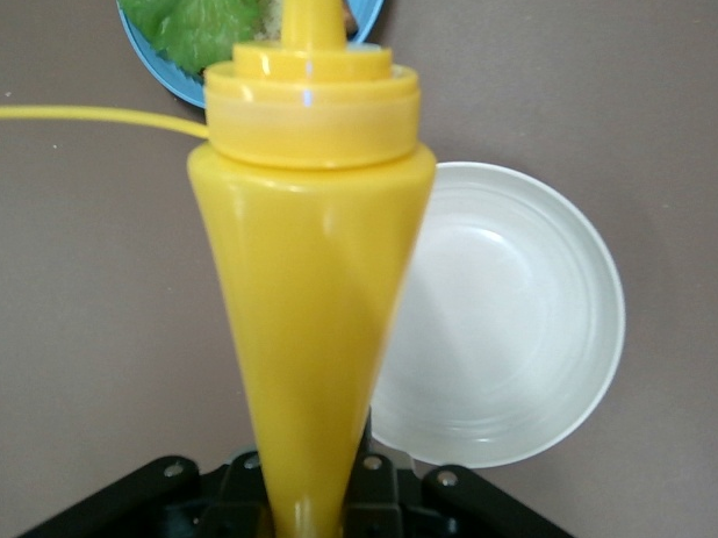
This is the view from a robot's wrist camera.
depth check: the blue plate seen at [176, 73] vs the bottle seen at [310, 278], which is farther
The blue plate is deeper.

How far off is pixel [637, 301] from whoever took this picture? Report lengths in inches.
Roughly 11.2 inches.

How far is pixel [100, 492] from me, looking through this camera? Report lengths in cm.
Somewhere near 10.5 centimeters.

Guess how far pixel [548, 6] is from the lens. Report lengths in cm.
Its depth is about 27.9 centimeters.

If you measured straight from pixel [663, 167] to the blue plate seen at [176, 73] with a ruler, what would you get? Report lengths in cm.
It's about 33.2 centimeters.

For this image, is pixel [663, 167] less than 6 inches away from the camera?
No.

